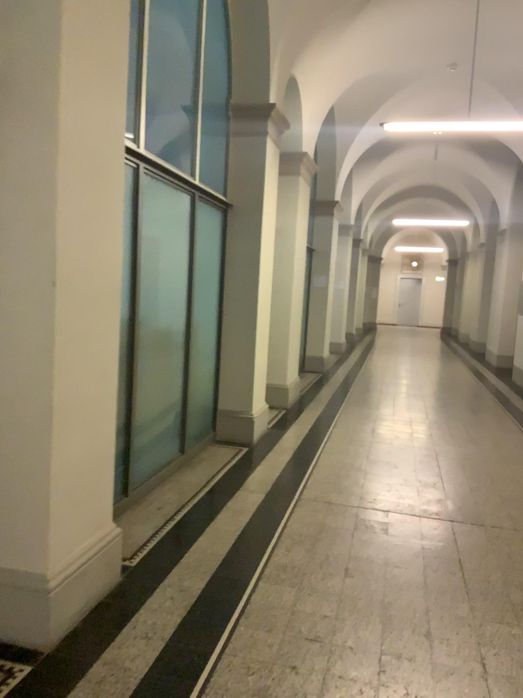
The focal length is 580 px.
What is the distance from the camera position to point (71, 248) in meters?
2.26

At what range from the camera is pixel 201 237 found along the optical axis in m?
4.56

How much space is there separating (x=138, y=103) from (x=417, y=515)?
3093 millimetres

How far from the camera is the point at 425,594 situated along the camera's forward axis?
9.27ft

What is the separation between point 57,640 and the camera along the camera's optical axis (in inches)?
91.0

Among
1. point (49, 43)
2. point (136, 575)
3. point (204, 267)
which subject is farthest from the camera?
point (204, 267)

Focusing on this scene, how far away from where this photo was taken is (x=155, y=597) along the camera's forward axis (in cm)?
267

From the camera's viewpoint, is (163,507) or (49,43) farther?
(163,507)

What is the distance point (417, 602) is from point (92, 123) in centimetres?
256

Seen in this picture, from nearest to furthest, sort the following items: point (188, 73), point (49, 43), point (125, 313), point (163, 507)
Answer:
point (49, 43), point (125, 313), point (163, 507), point (188, 73)

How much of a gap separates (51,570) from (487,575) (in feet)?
7.14

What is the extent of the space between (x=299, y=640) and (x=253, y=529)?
1.08 metres

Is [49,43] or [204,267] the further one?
[204,267]

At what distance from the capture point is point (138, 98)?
341cm

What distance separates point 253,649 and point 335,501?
5.66ft

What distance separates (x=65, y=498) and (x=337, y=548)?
1.62m

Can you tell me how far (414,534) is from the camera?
11.5ft

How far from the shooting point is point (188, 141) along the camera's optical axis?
14.1ft

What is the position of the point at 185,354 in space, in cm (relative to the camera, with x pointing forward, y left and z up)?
(457, 59, -10)

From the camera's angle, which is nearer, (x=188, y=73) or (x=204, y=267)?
(x=188, y=73)

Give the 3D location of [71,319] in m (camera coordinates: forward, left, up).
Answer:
(2.29, 0.74, 0.09)

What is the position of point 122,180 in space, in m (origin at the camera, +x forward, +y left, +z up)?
(3.26, 0.77, 0.90)

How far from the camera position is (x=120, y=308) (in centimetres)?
335
